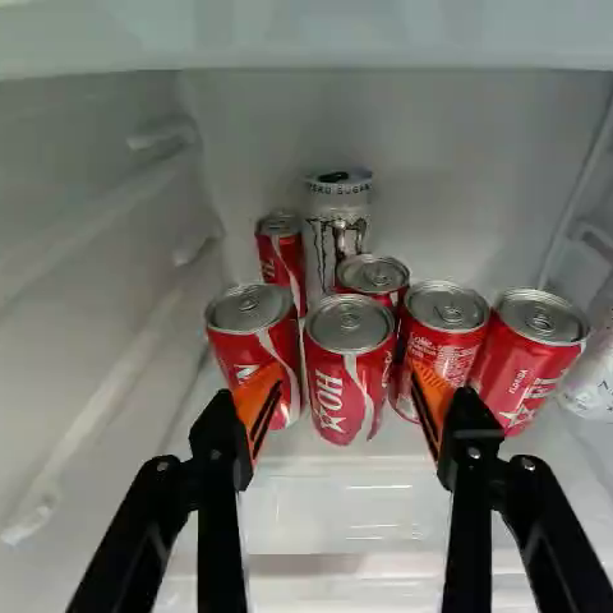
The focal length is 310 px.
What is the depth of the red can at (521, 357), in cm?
18.6
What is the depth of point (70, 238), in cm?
14.9
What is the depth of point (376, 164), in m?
0.30
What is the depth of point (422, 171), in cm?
30.0
